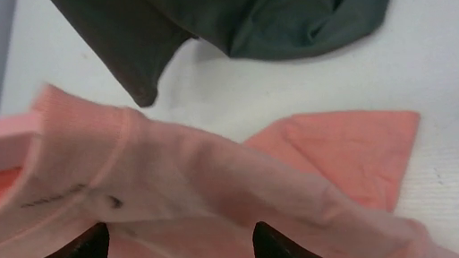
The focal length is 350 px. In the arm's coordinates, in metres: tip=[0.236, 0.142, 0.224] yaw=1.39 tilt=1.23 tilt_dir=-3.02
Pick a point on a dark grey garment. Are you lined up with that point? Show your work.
Dark grey garment: pixel (135, 10)
Going straight down, the gripper lands at: (337, 247)
Gap right in the image ≈ -0.125 m
Gap up in the image ≈ 0.224 m
Image right, in the arm's axes = (cos(yaw), sin(yaw)) = (cos(1.39), sin(1.39)) = (0.180, 0.984)
Image up, in the arm's axes = (-sin(yaw), cos(yaw)) = (-0.984, 0.180)
Move = gap right × image right + gap up × image up = -0.125 × (0.180, 0.984) + 0.224 × (-0.984, 0.180) = (-0.243, -0.083) m
Target = tip + move = (0.236, 0.142) + (-0.243, -0.083) = (-0.007, 0.059) m
Distance to move = √((-0.243)² + (-0.083)²) = 0.257 m
Lined up (within 0.02 m)? 0.257 ≥ 0.02, so no
